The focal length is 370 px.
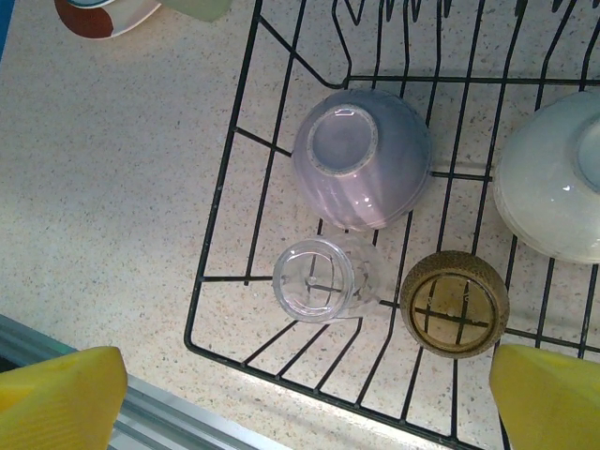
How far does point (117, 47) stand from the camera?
1.588ft

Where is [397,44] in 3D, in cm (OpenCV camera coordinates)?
(8.9, -17.2, 34.0)

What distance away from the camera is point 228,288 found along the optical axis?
0.381 metres

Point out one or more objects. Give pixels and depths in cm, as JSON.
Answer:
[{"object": "dish rack", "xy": [212, 224], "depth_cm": 25.8}]

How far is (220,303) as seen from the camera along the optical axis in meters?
0.382

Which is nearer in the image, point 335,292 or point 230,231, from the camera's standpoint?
point 335,292

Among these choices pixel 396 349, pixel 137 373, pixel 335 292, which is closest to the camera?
pixel 335 292

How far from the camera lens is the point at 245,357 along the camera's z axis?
36.4 centimetres

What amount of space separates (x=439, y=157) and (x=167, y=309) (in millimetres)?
321

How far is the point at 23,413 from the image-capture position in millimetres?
62

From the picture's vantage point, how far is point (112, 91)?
18.84 inches

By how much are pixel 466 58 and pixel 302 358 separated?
1.001 feet

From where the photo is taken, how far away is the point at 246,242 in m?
0.378

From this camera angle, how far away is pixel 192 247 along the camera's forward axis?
40.3 cm

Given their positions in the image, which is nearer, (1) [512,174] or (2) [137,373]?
(1) [512,174]

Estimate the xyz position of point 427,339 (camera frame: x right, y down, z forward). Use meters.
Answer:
(0.073, 0.064, 0.210)

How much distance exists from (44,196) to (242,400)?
1.310ft

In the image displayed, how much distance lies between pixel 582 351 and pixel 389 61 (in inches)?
11.04
